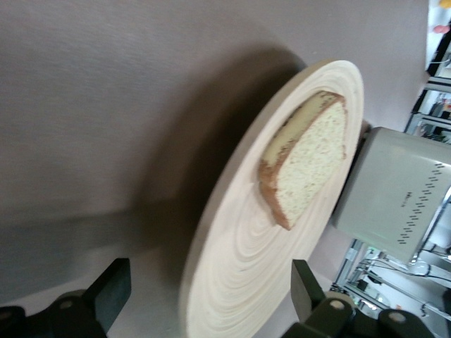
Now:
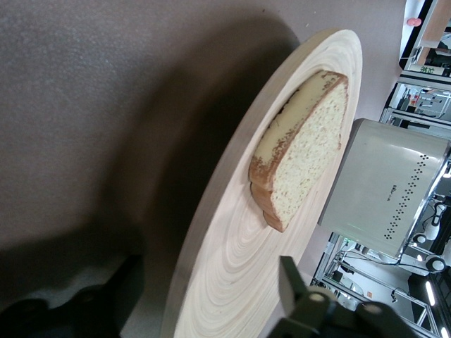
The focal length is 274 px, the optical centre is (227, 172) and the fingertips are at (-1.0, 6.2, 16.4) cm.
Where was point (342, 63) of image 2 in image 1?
[341, 84]
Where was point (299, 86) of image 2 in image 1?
[301, 104]
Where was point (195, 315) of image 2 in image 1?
[209, 290]
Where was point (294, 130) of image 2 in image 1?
[295, 139]
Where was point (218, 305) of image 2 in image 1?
[228, 287]
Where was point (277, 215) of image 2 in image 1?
[282, 213]
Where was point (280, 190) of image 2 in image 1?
[285, 190]
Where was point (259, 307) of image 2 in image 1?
[267, 298]
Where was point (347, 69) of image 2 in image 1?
[348, 89]
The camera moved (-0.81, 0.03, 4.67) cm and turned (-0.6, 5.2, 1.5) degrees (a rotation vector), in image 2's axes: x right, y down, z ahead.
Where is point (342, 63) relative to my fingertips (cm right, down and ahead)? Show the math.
Match in image 1: (341, 84)
Lens distortion: small
With the camera's turn undone = (341, 84) rotated by (0.6, -5.2, -1.5) degrees = (311, 81)
Shift in x = 311 - 342 = -31 px
Pixels from centre = 311 - 227 = 84 px
Depth = (focal length × move right - pixels from centre × move ahead) / shift = (274 × (-0.81) - 84 × 4.67) / (-31) = (-221.94 - 392.28) / (-31) = -614.22 / (-31) = 19.8 cm
Right of the camera = (x - centre x) × depth / focal length = (342 - 227) × 19.8 / 274 = 8.3 cm
Down from the camera = (y - centre y) × depth / focal length = (63 - 172) × 19.8 / 274 = -7.9 cm
From the fingertips = (right, down, depth) - fingertips = (8.3, -7.9, 19.8) - (-1.0, 6.2, 16.4) = (9.3, -14.1, 3.4) cm
Between the fingers? no
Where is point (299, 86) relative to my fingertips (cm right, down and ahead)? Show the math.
Match in image 1: (301, 104)
Lens distortion: small
With the camera's turn undone = (301, 104) rotated by (0.6, -5.2, -1.5) degrees = (273, 101)
Shift in x = 273 - 299 = -26 px
Pixels from centre = 273 - 227 = 46 px
Depth = (focal length × move right - pixels from centre × move ahead) / shift = (274 × (-0.81) - 46 × 4.67) / (-26) = (-221.94 - 214.82) / (-26) = -436.76 / (-26) = 16.8 cm
Right of the camera = (x - centre x) × depth / focal length = (299 - 227) × 16.8 / 274 = 4.4 cm
Down from the camera = (y - centre y) × depth / focal length = (86 - 172) × 16.8 / 274 = -5.3 cm
From the fingertips = (right, down, depth) - fingertips = (4.4, -5.3, 16.8) - (-1.0, 6.2, 16.4) = (5.4, -11.5, 0.4) cm
Between the fingers? no
